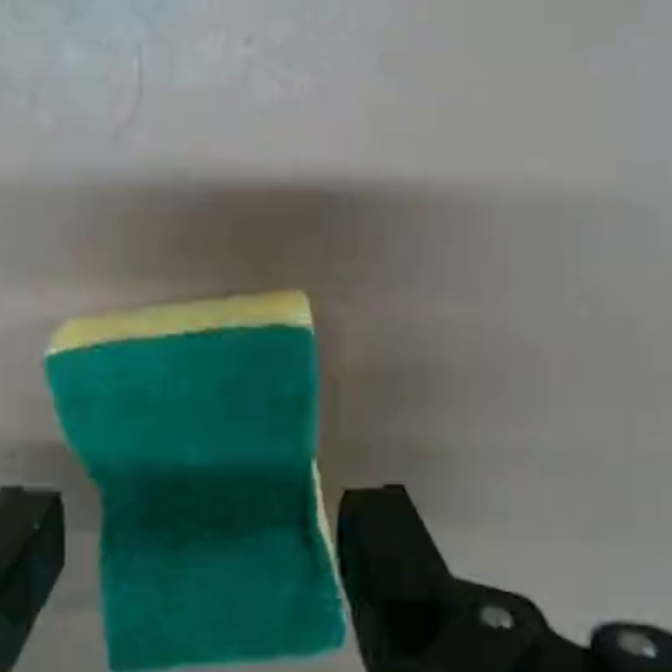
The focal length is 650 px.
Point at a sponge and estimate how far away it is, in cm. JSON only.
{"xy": [186, 399], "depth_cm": 16.1}
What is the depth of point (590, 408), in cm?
19.1
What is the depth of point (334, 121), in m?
0.172
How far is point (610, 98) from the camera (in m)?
0.171
